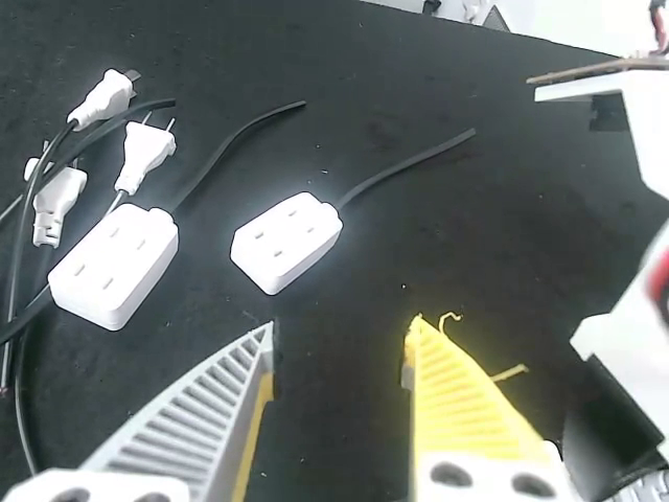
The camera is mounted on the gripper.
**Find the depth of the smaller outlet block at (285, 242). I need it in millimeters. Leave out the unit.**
212

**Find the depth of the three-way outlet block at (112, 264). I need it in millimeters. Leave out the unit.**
186

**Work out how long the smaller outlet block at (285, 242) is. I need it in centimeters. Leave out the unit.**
5.4

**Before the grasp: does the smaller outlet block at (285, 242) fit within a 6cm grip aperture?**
yes

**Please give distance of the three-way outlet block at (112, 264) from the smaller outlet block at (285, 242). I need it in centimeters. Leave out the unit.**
7.1

